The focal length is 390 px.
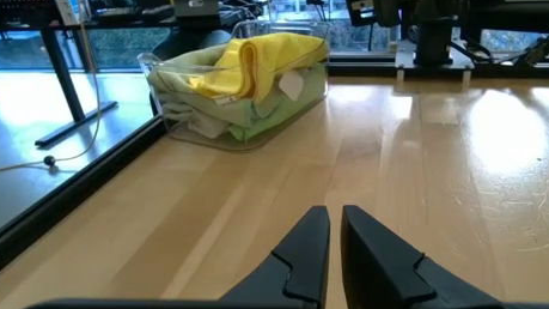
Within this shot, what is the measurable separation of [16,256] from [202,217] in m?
0.156

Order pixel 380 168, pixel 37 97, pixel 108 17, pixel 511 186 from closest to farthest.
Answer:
pixel 511 186
pixel 380 168
pixel 108 17
pixel 37 97

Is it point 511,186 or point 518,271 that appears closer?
point 518,271

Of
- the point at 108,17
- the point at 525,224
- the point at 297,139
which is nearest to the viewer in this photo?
the point at 525,224

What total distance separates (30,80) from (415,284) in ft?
15.396

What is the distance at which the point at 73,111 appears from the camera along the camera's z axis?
9.476 ft

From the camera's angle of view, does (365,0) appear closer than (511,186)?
No

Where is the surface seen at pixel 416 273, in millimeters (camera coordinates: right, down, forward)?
(25, 21, 65)

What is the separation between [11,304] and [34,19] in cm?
226.4

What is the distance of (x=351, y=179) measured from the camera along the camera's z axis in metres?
0.392

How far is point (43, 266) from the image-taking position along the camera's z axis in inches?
12.71

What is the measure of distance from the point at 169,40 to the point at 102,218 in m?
2.463

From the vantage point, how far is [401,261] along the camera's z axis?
0.228ft

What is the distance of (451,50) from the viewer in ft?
2.179

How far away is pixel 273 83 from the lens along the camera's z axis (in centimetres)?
48.3

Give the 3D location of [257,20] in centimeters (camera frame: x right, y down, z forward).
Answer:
(-8.7, -71.7, 209.7)

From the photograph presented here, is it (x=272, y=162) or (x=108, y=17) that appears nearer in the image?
(x=272, y=162)

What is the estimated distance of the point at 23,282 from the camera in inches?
12.20

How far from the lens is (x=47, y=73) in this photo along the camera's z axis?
416.7cm

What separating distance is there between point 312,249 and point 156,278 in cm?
25.3

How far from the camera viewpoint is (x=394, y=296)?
5.9 centimetres

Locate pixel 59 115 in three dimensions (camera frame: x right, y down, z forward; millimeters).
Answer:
(-1655, -299, 3092)

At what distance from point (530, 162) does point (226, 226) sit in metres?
0.317
